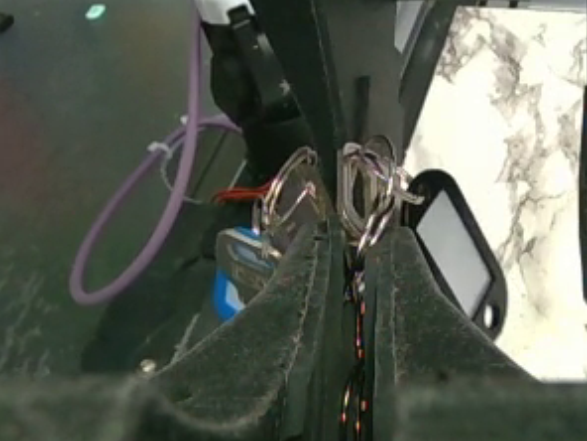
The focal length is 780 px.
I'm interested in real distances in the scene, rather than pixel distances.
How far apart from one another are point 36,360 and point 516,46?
437 mm

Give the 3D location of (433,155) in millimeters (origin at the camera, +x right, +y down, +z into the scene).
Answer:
(104, -48, 569)

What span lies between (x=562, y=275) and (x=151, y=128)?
0.350 m

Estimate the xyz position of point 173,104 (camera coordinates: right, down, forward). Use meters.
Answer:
(-0.099, -0.098, 0.666)

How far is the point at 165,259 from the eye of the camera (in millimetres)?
546

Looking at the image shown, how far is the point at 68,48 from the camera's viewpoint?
0.762 metres

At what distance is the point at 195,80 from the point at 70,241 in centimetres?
17.1

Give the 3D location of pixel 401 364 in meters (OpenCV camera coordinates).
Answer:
(0.011, 0.015, 0.081)

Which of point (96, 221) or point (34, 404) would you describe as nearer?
point (34, 404)

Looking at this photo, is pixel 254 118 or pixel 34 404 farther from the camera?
pixel 254 118

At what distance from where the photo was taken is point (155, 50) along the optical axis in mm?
729

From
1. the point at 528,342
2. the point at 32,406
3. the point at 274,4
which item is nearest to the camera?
the point at 32,406

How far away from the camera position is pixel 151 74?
70.4cm

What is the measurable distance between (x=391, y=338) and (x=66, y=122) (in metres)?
0.632

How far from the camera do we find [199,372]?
82 mm

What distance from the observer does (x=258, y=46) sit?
0.473 m

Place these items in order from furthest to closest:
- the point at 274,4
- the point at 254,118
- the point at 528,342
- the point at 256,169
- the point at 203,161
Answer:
the point at 203,161
the point at 256,169
the point at 254,118
the point at 528,342
the point at 274,4

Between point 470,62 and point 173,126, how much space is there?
25.2 centimetres

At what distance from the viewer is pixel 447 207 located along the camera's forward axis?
0.170 m

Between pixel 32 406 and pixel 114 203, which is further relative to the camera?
pixel 114 203

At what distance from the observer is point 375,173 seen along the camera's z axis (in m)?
0.171

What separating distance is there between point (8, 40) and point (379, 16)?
2.260ft

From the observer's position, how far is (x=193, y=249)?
0.548 m
